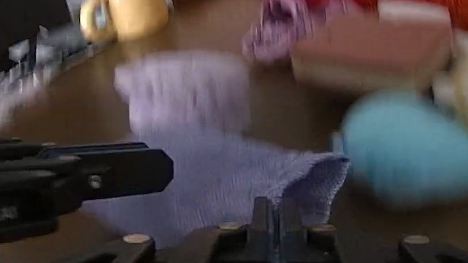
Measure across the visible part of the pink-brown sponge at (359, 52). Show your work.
Physical size ≈ 10.8 cm
Edge pixels: (296, 44), (446, 65)
Apparent size = √((446 - 296)² + (65 - 44)²) = 151 px
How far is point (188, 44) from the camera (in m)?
0.505
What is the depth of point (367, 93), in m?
0.280
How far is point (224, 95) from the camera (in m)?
0.286
